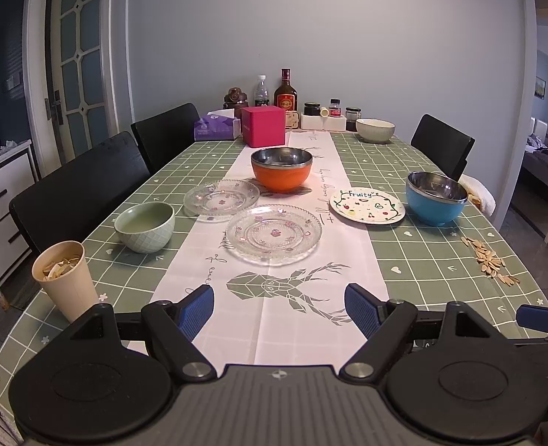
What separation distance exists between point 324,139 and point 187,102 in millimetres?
674

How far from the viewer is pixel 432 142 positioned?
84.2 centimetres

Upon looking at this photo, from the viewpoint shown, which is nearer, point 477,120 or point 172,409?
point 172,409

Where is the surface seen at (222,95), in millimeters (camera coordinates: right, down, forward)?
(-231, -570, 1135)

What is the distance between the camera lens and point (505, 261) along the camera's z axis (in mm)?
359

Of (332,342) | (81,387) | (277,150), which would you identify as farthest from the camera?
(277,150)

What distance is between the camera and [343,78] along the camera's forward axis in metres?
1.05

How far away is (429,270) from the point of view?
359 mm

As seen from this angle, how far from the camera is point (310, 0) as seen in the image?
88.3cm

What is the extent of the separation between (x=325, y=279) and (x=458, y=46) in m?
1.31

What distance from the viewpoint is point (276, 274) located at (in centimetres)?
36.1

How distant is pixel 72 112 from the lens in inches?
54.17

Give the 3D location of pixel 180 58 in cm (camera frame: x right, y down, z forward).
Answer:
(-42.8, -74.8, 105.6)

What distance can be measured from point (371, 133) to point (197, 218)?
0.71 metres

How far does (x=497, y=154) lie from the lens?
3.657 ft

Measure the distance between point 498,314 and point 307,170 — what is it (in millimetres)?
433

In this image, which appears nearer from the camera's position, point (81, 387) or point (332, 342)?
point (81, 387)

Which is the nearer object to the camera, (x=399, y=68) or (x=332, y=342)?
(x=332, y=342)

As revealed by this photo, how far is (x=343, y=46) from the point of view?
981 millimetres

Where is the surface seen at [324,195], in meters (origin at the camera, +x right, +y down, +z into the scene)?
(0.105, -0.056, 0.563)

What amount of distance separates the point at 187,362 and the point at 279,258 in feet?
1.08

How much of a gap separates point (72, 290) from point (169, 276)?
5.57 inches

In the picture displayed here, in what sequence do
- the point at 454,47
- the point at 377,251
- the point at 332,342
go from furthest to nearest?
1. the point at 454,47
2. the point at 377,251
3. the point at 332,342
